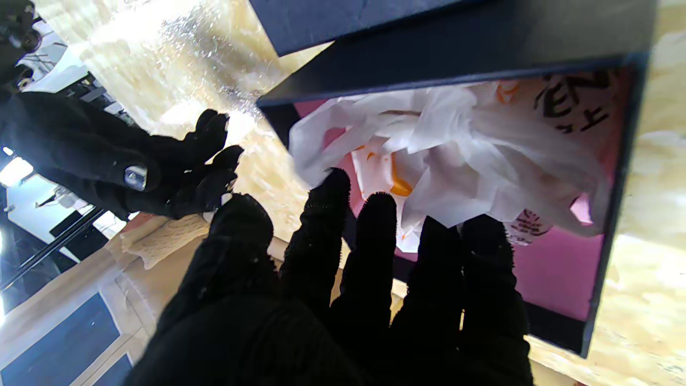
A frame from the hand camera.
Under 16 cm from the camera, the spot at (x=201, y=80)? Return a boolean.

False

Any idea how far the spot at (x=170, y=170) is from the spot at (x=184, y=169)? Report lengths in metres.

I'd say 0.011 m.

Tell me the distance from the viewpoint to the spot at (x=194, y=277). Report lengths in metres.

0.069 m or so.

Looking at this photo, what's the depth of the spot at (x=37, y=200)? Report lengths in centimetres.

I'd say 354.9 cm.

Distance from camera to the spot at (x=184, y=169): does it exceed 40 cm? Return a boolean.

False

